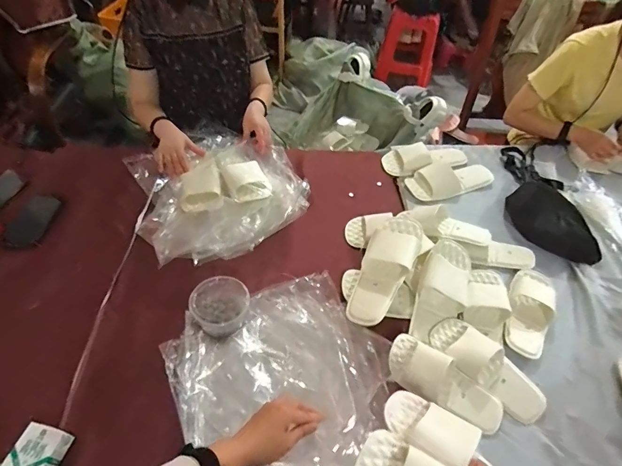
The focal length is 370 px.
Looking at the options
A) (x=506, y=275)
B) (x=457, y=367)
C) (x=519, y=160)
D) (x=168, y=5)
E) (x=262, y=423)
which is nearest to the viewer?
(x=262, y=423)

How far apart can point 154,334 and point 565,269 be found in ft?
3.046

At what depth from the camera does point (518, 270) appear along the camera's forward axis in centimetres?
87.4

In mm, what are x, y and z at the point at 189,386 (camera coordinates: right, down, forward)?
(-217, 273, 661)

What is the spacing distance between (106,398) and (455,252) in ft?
2.412

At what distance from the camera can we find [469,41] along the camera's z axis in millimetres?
2207

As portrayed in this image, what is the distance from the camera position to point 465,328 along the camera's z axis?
0.772 metres

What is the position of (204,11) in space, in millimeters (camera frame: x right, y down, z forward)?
(-292, -605, 1014)

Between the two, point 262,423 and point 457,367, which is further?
point 457,367

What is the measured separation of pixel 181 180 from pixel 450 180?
728 mm

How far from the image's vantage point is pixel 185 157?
1012 millimetres

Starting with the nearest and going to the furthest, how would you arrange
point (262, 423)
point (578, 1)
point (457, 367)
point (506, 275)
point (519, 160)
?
point (262, 423)
point (457, 367)
point (506, 275)
point (519, 160)
point (578, 1)

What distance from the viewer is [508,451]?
648 mm

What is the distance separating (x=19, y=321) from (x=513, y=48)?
169.8cm

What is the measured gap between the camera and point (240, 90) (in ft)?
3.737

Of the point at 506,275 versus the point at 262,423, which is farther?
the point at 506,275

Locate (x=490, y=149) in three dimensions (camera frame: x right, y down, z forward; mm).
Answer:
(560, -261, 1160)

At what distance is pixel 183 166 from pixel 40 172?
1.131ft

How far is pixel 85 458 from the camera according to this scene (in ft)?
1.982

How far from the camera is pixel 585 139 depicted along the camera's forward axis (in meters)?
1.096

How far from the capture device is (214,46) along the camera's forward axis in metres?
1.061

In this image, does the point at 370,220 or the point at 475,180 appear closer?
the point at 370,220

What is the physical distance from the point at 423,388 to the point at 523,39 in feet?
4.302
